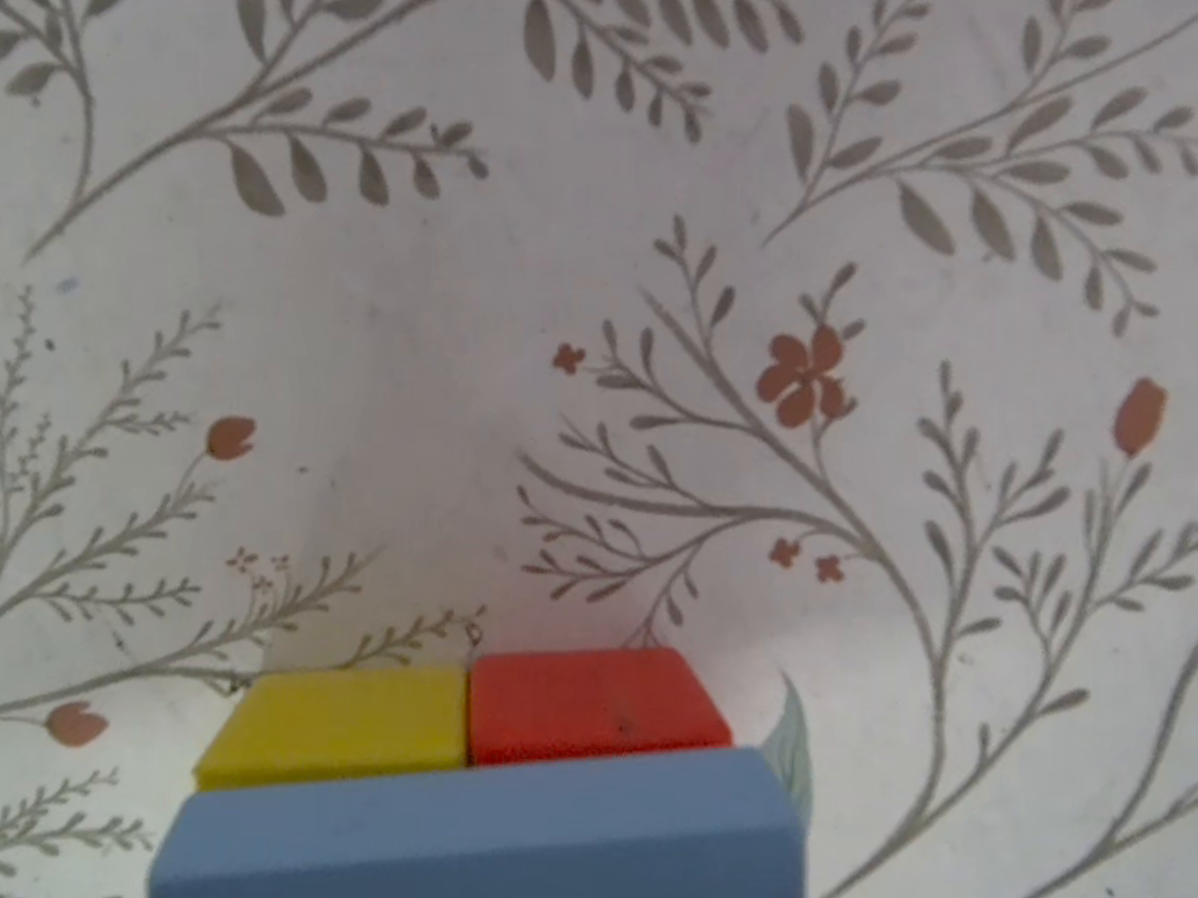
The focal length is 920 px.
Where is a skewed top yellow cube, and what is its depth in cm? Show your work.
Location: (334, 722)
Endpoints: (218, 734), (465, 712)
Span in pixels = sqrt((465 - 218)**2 + (734 - 712)**2) = 248 px
True span ~ 3.0 cm
Depth = focal length * true span / span in pixels = 920 * 3.0 / 248 = 11.1 cm
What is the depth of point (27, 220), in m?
0.124
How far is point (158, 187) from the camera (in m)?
0.124
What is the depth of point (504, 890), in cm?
8.3
